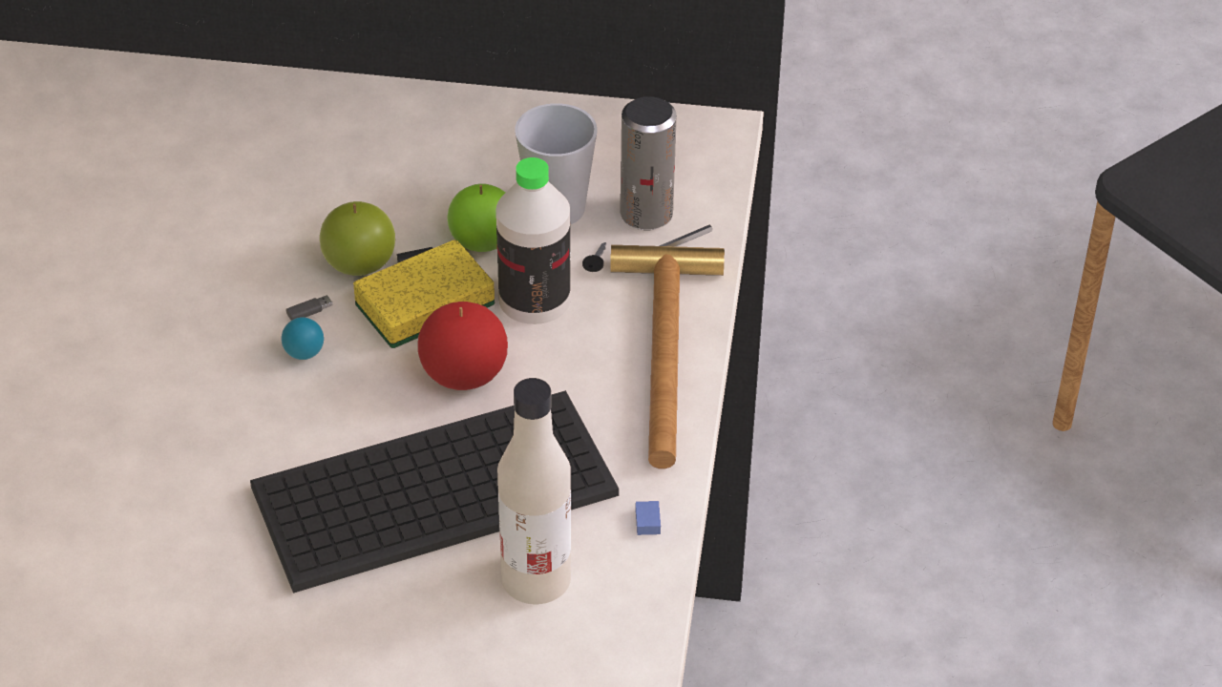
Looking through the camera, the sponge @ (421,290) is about 227 centimetres away.
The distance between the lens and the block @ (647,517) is 210 centimetres.
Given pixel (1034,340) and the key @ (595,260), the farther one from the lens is pixel (1034,340).
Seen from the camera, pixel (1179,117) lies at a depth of 397 centimetres.
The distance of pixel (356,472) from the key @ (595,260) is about 36 centimetres.
